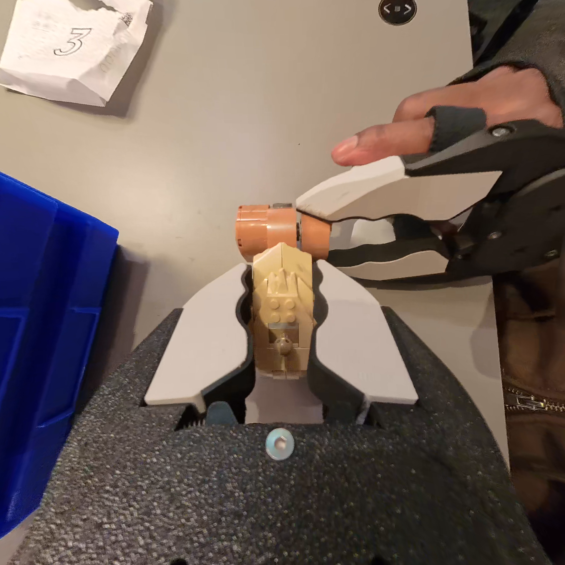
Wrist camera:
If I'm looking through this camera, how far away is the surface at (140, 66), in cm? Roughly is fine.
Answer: approx. 23cm
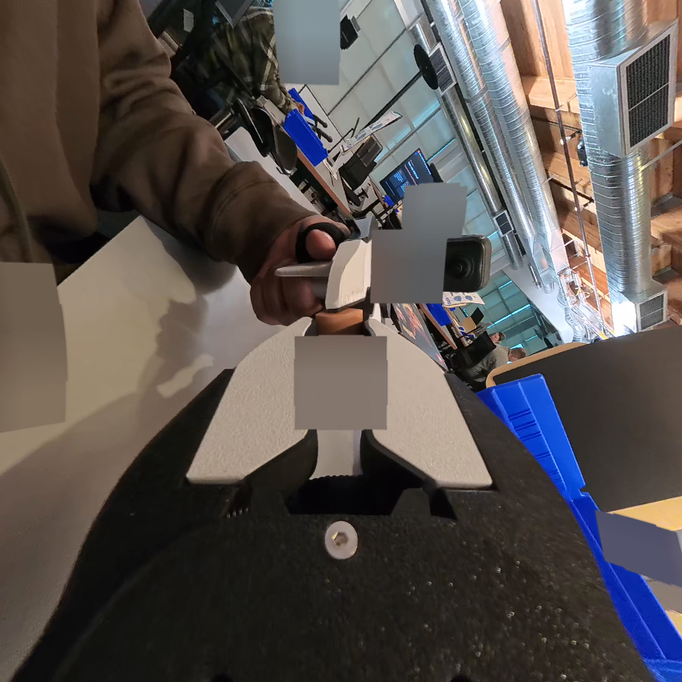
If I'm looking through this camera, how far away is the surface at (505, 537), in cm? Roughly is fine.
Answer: approx. 5cm
